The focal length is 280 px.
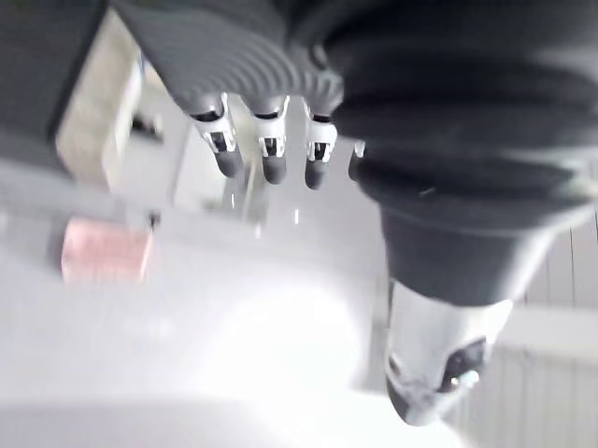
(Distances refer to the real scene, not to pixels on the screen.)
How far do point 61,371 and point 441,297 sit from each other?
1712 millimetres

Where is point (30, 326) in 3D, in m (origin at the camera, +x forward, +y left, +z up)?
(1.188, 1.173, -0.397)

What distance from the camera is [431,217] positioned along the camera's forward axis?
0.062 m

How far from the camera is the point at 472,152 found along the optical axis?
5.0 centimetres

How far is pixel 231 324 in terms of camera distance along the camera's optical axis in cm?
163.1

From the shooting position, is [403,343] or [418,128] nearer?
[418,128]

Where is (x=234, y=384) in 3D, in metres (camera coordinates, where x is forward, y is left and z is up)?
(1.596, 0.406, -0.855)

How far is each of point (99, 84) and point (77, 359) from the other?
3.839 feet

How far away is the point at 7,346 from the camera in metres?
1.139

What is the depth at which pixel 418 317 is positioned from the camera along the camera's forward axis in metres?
0.086

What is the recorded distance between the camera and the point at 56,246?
4.139ft

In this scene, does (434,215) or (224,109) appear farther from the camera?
(224,109)

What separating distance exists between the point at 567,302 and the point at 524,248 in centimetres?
185.0

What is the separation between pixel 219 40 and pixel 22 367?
1.717 meters

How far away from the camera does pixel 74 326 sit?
4.185ft

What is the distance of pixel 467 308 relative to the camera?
7.7 centimetres

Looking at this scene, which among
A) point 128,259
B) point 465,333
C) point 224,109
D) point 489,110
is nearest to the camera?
point 489,110

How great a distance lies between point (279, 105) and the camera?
0.122 metres

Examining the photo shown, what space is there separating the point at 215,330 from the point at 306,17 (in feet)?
5.652

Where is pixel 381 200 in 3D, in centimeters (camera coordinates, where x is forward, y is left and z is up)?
(6.8, -1.8, 0.8)

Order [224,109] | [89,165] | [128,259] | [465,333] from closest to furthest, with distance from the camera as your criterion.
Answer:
[465,333]
[224,109]
[89,165]
[128,259]

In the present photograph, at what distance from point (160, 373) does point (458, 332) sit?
170.0 centimetres

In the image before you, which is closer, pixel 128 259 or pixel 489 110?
pixel 489 110
